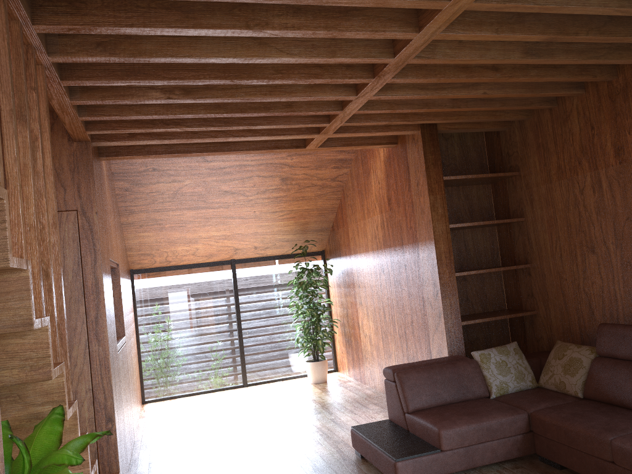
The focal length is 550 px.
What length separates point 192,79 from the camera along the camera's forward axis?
2707mm

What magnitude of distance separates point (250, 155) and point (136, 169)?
107cm

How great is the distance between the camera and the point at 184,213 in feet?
19.0

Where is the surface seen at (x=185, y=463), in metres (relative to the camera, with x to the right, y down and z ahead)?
(-1.02, 1.64, 4.02)

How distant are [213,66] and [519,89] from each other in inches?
79.3

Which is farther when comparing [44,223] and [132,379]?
[132,379]

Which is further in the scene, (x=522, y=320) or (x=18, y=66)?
(x=522, y=320)

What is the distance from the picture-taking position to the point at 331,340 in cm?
624

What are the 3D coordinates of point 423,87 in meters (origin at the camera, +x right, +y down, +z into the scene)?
(0.61, -0.94, 3.38)

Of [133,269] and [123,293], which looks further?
[133,269]

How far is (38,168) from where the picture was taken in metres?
2.12

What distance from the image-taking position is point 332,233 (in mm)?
6683

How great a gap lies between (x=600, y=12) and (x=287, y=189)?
3851 mm

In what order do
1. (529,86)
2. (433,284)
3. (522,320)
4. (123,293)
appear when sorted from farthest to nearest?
(123,293)
(522,320)
(433,284)
(529,86)

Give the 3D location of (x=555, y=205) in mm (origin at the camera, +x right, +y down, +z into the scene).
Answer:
(1727, -257, 4105)

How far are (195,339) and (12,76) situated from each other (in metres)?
5.12

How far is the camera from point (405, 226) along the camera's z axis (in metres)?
4.68

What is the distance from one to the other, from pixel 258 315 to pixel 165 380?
1329 mm

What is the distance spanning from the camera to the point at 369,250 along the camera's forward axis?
18.2 ft

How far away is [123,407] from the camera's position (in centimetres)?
403

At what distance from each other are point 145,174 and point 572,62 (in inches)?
149

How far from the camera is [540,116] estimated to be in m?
4.17

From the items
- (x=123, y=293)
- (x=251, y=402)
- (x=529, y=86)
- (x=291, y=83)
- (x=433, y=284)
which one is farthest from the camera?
(x=251, y=402)
